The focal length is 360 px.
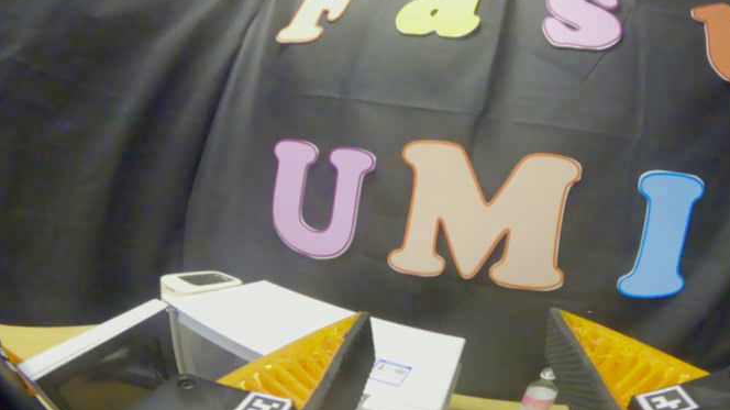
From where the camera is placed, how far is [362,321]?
5.89 inches

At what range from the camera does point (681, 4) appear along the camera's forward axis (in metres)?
0.44

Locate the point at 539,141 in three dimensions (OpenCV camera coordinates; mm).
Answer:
(336, -139, 611)

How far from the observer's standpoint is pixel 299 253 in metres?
0.84

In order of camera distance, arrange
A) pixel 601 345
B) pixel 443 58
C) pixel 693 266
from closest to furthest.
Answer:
pixel 601 345, pixel 693 266, pixel 443 58

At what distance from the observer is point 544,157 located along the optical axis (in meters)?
0.60

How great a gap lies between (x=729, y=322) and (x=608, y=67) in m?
0.73

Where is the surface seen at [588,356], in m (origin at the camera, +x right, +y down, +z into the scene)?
(0.071, 0.063, 0.093)

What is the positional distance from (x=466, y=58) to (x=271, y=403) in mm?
774

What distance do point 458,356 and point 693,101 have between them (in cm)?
73.0

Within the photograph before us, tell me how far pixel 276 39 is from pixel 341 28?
22.7cm

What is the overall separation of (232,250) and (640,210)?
0.98 m

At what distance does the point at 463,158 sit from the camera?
0.68m

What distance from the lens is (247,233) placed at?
90.6cm

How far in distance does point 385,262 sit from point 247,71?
0.74 m

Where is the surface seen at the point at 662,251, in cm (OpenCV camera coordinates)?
(55.9, 12.4, 49.7)

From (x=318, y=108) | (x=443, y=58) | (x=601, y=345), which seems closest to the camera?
(x=601, y=345)

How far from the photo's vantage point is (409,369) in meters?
0.42

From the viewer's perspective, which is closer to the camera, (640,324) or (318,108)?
(640,324)

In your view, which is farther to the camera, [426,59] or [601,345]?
[426,59]

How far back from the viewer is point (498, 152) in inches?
25.44

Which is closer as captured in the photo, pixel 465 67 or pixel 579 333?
pixel 579 333

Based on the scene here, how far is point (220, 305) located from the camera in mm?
514
